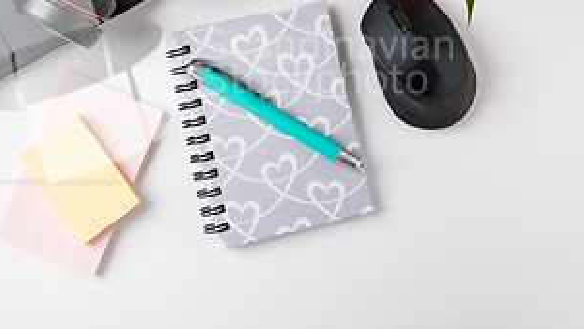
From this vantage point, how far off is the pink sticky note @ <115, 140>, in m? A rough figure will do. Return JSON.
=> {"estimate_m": 0.60}
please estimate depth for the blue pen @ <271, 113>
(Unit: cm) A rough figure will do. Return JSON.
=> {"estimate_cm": 57}
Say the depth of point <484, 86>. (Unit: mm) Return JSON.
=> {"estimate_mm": 589}
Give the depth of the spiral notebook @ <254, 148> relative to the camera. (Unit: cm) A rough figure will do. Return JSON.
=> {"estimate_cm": 59}
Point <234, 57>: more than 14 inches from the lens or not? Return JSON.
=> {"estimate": true}
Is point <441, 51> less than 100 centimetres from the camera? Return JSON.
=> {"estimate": true}
